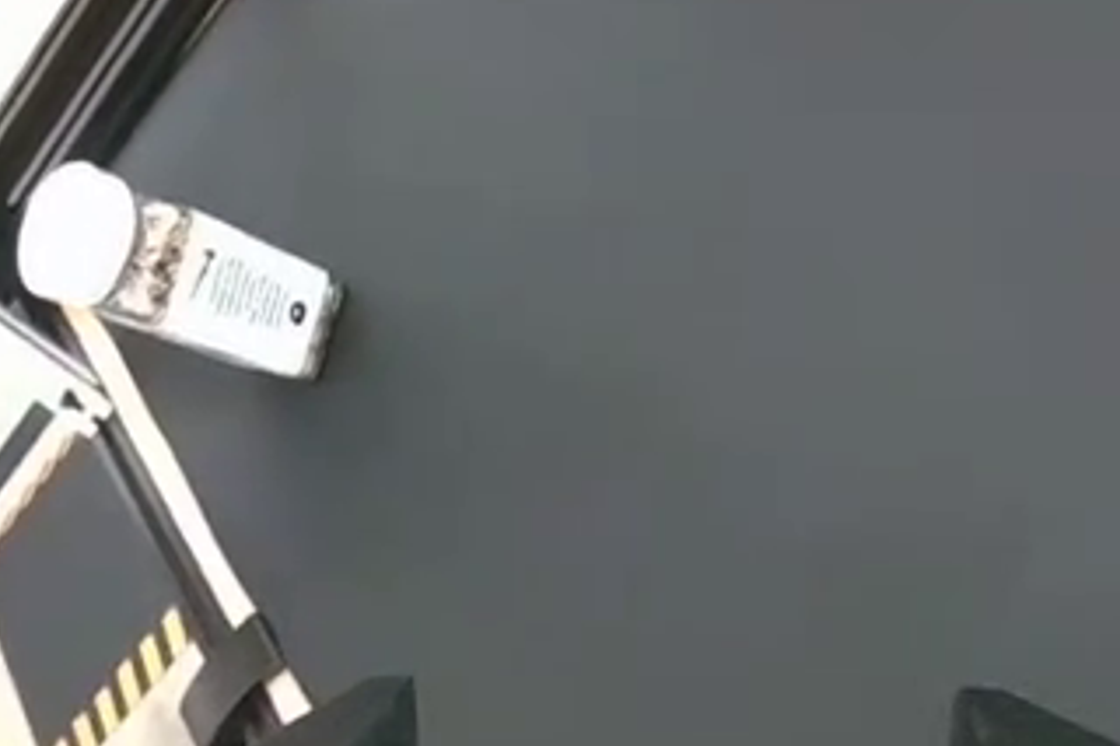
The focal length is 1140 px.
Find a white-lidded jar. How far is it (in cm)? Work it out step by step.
Position in the image: (134, 257)
Opposite edges: (25, 217), (329, 322)
Apparent size = √((329 - 25)² + (322 - 217)²) = 322 px
Real size ≈ 10.9 cm
Depth = focal length × real size / apparent size = 1140 × 10.9 / 322 = 38.6 cm
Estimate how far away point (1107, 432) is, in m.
0.29
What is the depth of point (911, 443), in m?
0.32
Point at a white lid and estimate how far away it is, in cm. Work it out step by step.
Position in the image: (78, 211)
Opposite edges: (48, 301), (103, 172)
Apparent size = √((103 - 48)² + (301 - 172)²) = 140 px
Real size ≈ 4.5 cm
Depth = focal length × real size / apparent size = 1140 × 4.5 / 140 = 36.6 cm
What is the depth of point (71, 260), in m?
0.36
